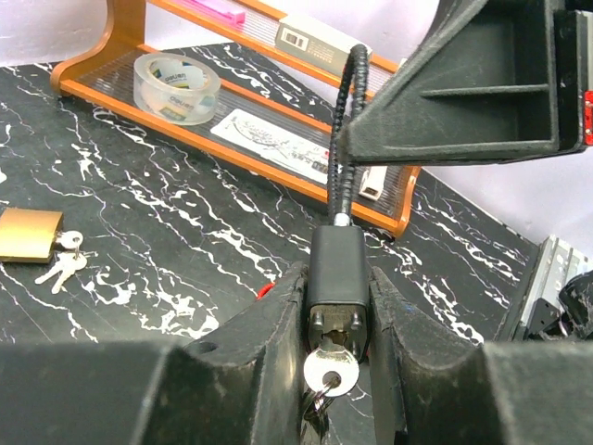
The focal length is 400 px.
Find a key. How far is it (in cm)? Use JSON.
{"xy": [330, 362], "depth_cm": 10.9}
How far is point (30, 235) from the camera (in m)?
0.354
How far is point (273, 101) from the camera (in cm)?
71.1
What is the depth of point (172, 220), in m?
0.446
